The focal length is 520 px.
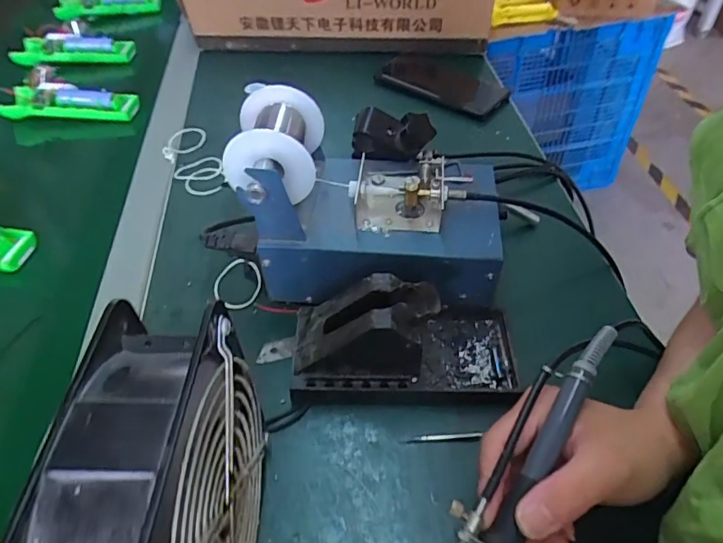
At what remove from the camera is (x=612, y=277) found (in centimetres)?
47.8

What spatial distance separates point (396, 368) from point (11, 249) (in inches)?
15.06

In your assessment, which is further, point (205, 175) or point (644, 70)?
point (644, 70)

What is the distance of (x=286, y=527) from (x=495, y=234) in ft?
0.797

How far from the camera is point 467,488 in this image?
35.2cm

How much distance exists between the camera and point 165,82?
823 mm

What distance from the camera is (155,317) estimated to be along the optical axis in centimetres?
43.0

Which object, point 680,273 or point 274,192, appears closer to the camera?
point 274,192

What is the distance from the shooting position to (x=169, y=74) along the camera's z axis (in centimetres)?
81.0

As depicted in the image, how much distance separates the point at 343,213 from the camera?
40.5cm

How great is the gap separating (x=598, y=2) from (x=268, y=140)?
129.7 centimetres

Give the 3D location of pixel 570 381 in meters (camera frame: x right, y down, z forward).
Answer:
(0.115, 0.060, 0.287)

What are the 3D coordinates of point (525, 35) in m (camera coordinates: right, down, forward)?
(0.420, -0.605, 1.334)

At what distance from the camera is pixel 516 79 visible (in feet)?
4.532

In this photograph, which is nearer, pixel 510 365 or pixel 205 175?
pixel 510 365

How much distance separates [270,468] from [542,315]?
0.305m

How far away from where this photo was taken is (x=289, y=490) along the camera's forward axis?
33.4 centimetres

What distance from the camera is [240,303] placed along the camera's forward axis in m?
0.435

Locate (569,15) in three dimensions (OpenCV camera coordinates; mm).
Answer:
(515, -633, 1288)

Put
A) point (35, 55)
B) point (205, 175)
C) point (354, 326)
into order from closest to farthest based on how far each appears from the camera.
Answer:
1. point (354, 326)
2. point (205, 175)
3. point (35, 55)

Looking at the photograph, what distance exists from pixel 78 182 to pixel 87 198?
0.043m

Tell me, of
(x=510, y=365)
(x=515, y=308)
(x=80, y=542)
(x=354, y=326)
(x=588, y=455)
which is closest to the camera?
(x=80, y=542)

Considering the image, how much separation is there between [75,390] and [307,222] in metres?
0.217
